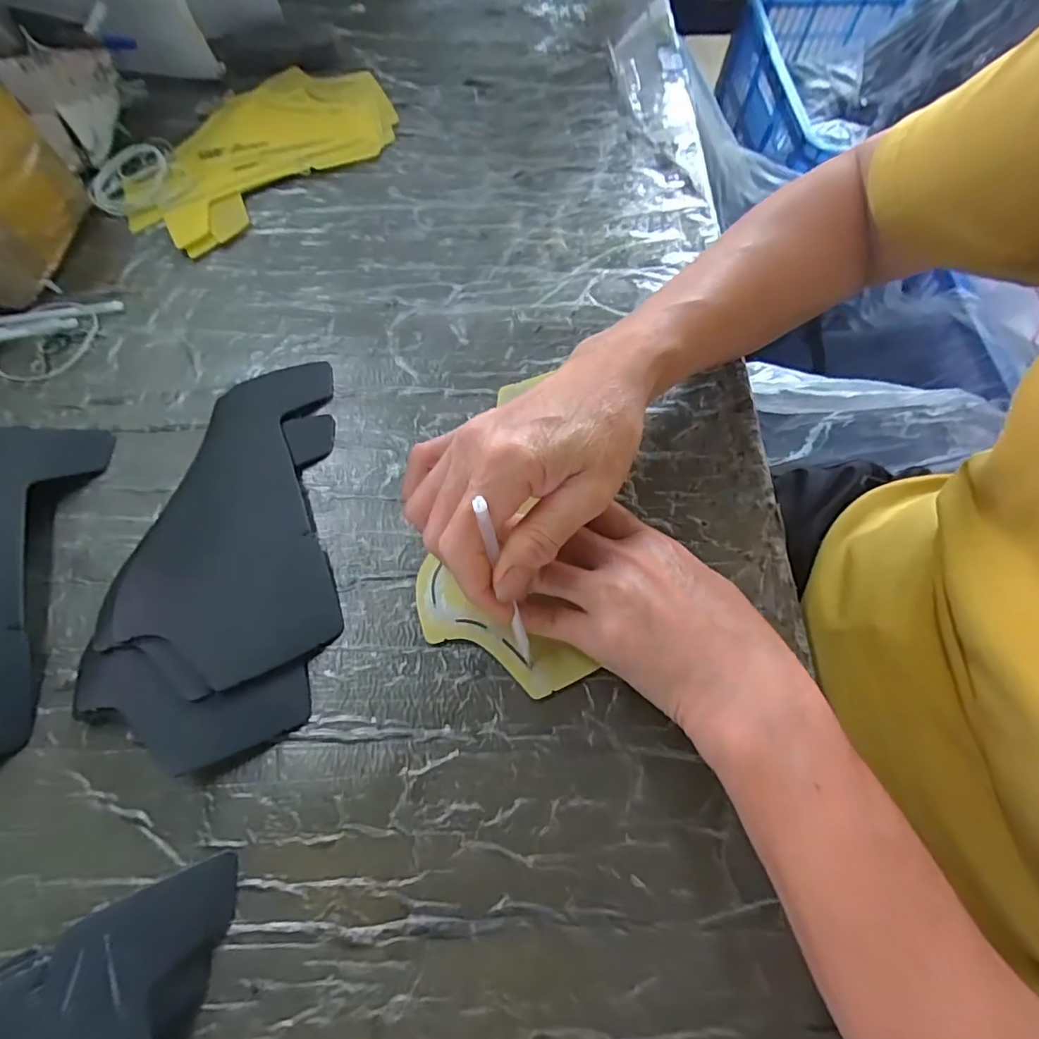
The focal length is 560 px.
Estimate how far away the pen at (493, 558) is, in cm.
25.4
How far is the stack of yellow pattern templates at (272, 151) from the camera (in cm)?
43.7
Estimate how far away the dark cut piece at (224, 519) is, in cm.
31.0
